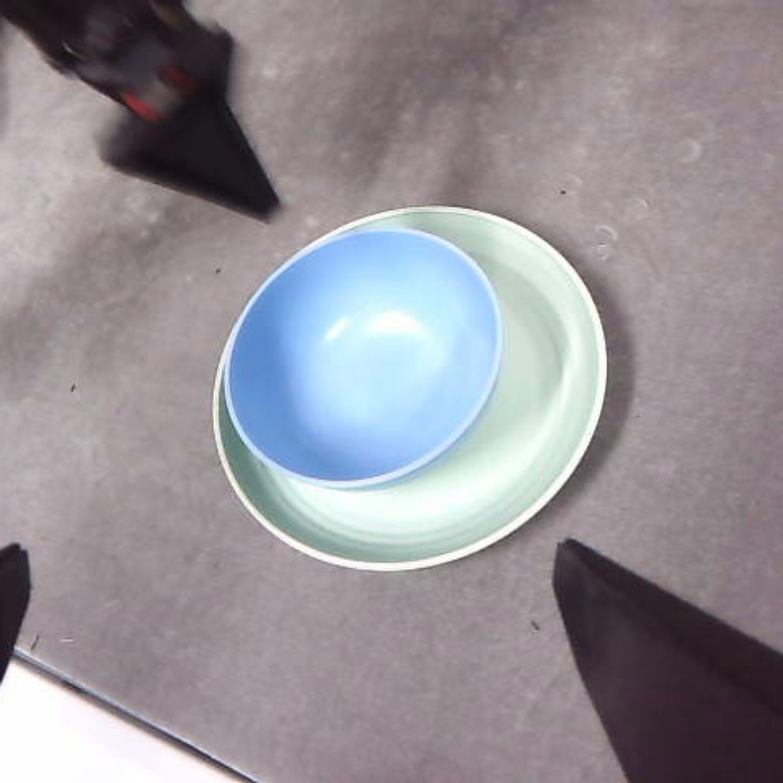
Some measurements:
The gripper tips — how far from the blue bowl @ [361, 351]?
(a) 47.4 centimeters (b) 29.4 centimeters
-> (b)
Find the distance between the green plate @ [542, 406] and the camera.
(a) 10.1 centimeters (b) 19.0 centimeters (c) 35.7 centimeters (d) 67.0 centimeters
-> (c)
Left of the end effector or right of it, where's the green plate @ [542, 406]?
(a) left (b) right
-> (b)
